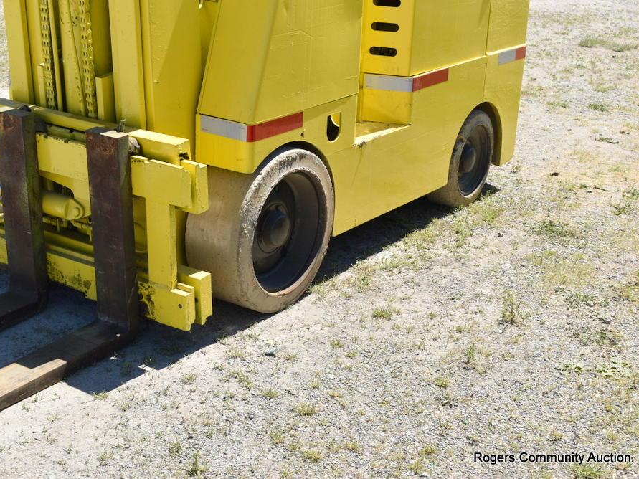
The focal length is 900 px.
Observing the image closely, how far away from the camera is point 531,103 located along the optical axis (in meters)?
10.9

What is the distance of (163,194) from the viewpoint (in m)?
4.53

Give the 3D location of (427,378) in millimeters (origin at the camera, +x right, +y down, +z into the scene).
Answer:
(570, 740, 4766)

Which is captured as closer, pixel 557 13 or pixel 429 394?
pixel 429 394

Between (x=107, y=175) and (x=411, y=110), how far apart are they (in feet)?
7.77

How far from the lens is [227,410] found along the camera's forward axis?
439 cm

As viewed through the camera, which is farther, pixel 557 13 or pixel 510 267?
pixel 557 13

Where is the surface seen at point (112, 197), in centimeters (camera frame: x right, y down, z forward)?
(-106, -21, 458)

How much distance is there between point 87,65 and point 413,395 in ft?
7.90

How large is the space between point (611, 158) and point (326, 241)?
433 cm

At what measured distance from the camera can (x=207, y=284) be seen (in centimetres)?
480

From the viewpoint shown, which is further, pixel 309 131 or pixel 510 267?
pixel 510 267

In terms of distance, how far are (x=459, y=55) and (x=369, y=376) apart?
9.17ft

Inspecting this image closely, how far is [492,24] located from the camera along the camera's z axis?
22.3ft

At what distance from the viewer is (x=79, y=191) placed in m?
4.83

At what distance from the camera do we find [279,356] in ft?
16.1

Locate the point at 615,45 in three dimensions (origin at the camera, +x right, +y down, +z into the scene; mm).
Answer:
(4650, -3045, 14115)

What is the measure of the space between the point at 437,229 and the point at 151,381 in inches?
117

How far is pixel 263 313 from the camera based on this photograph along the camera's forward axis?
5355 millimetres

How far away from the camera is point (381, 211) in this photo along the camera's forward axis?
615cm

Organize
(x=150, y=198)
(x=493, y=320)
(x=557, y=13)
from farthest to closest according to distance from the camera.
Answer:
(x=557, y=13)
(x=493, y=320)
(x=150, y=198)

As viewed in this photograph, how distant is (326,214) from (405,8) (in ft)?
4.97

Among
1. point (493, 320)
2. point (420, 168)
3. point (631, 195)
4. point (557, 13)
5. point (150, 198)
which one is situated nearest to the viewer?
point (150, 198)
